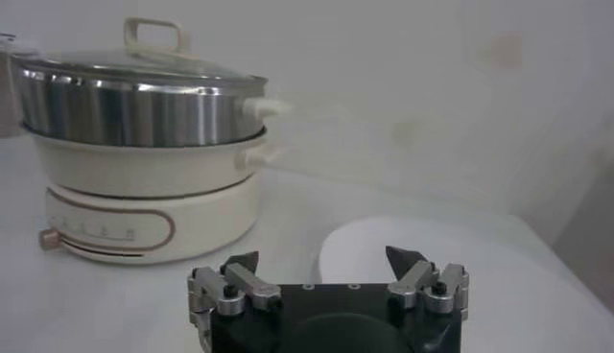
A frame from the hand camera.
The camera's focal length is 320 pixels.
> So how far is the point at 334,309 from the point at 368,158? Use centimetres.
59.1 centimetres
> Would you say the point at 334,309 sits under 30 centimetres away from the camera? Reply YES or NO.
YES
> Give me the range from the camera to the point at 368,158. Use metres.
0.717 metres
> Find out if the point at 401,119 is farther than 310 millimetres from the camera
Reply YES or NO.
YES
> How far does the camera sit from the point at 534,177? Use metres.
0.658 metres
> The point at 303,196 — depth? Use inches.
25.2 inches
